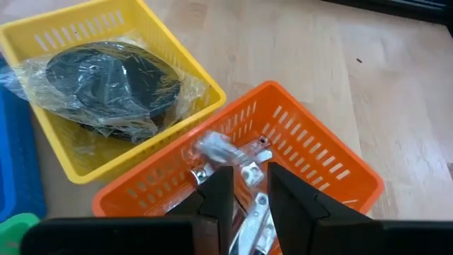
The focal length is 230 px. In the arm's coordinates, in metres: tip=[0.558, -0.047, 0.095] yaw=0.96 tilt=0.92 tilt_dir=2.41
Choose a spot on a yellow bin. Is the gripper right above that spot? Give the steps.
Yellow bin: at (185, 64)
Where the gripper would land: (224, 213)
Error right in the image ~ -0.041 m
Error up in the image ~ 0.103 m
Image right, in the arm's axes = (cos(yaw), sin(yaw)) = (cos(0.96), sin(0.96)) = (0.574, 0.819)
Image up, in the arm's axes = (-sin(yaw), cos(yaw)) = (-0.819, 0.574)
Move = error right * image right + error up * image up = -0.041 * (0.574, 0.819) + 0.103 * (-0.819, 0.574) = (-0.108, 0.026) m
Target = tip + move = (0.558, -0.047) + (-0.108, 0.026) = (0.450, -0.021) m
Distance to move = sqrt((-0.108)**2 + 0.026**2) = 0.111 m
Lined up (within 0.02 m)? 0.111 >= 0.02, so no
